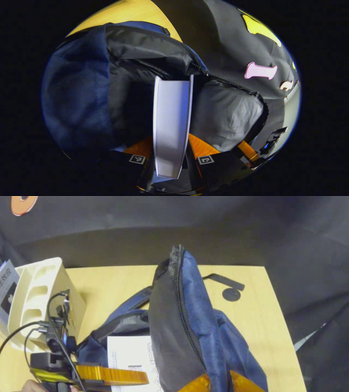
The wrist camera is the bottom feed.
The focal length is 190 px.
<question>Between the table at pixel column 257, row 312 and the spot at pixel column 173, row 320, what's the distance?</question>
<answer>411 millimeters</answer>
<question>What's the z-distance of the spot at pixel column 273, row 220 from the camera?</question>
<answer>442 millimeters</answer>
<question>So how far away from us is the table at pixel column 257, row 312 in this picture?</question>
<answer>487 millimeters</answer>
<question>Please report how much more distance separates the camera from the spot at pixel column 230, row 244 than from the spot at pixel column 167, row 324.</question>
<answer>390 millimeters</answer>
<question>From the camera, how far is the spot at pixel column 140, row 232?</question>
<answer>546 millimeters</answer>
